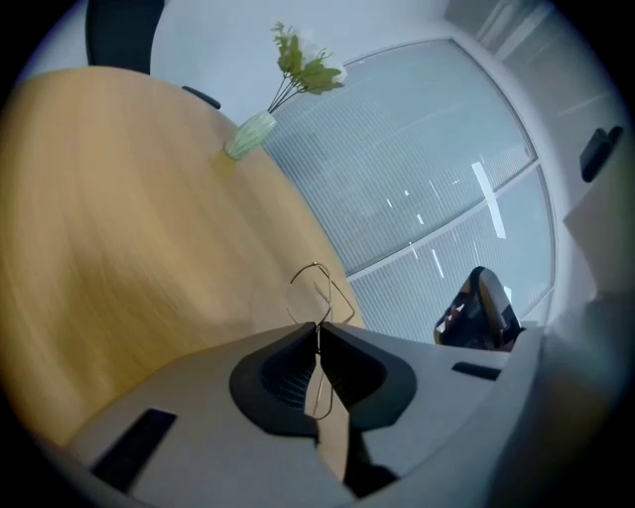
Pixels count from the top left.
The depth of the pale vase at column 249, row 134 is 24.9cm.
The depth of point column 434, row 298 is 71.8cm.
The depth of point column 233, row 321 is 14.4cm.
The depth of point column 447, row 185 is 58.8cm.
The depth of point column 390, row 237 is 72.5cm.
The depth of point column 426, row 167 is 59.8cm.
The direct distance between the pale vase at column 249, row 134 and point column 242, row 242 works out to 23.5cm.
In the real scene, point column 233, row 321 and point column 434, row 298 are separated by 98.2cm, point to point.
